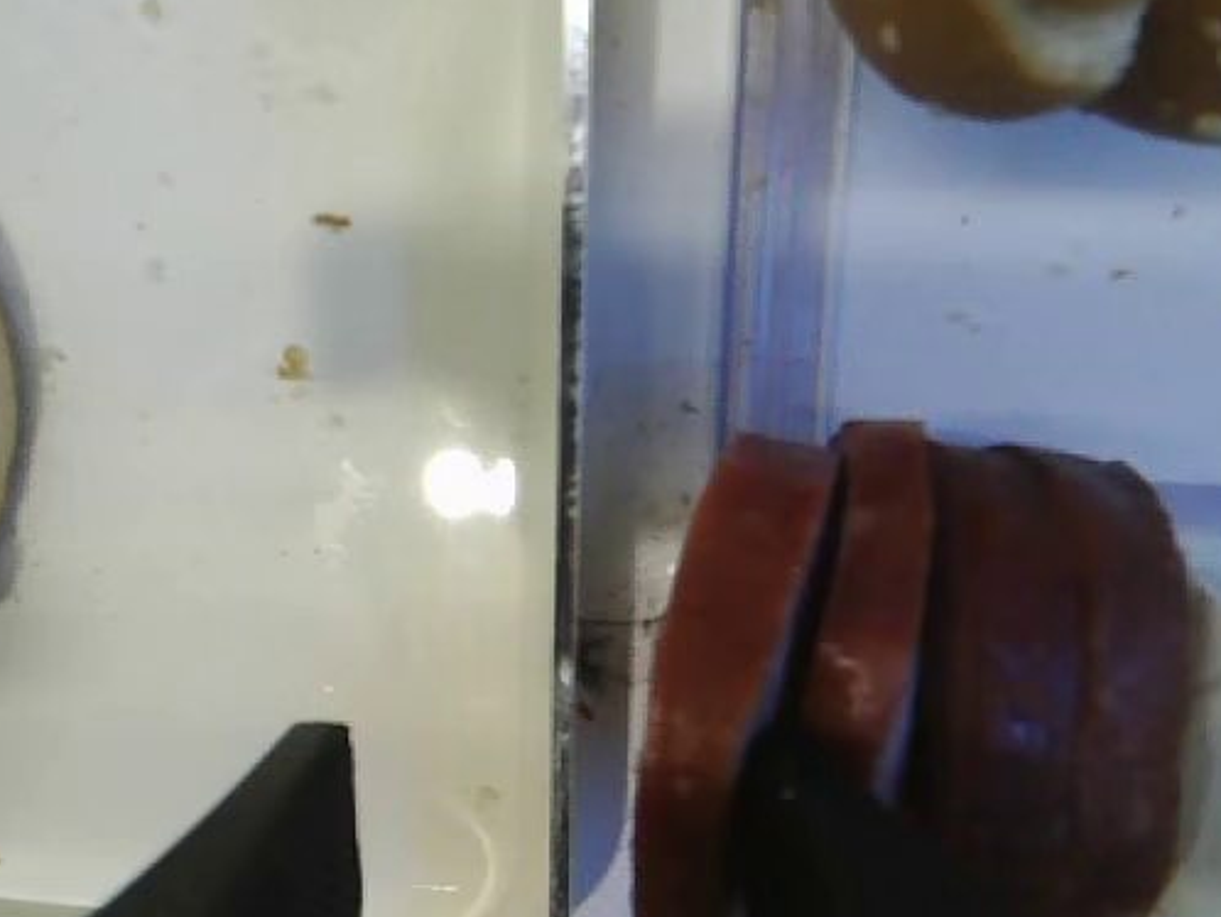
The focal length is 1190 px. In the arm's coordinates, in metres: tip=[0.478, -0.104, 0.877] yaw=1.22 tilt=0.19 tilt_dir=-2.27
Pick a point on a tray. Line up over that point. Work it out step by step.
Tray: at (251, 170)
Spot straight below the gripper: (620, 534)
Gap right in the image ≈ -0.054 m
Gap up in the image ≈ 0.052 m
Image right, in the arm's axes = (cos(yaw), sin(yaw)) = (cos(1.22), sin(1.22)) = (0.344, 0.939)
Image up, in the arm's axes = (-sin(yaw), cos(yaw)) = (-0.939, 0.344)
Move = gap right · image right + gap up · image up = -0.054 · (0.344, 0.939) + 0.052 · (-0.939, 0.344) = (-0.067, -0.033) m
New position = tip + move = (0.478, -0.104) + (-0.067, -0.033) = (0.411, -0.137) m
Length of the move = √((-0.067)² + (-0.033)²) = 0.075 m
Lined up already (within 0.02 m)? 0.075 ≥ 0.02, so no
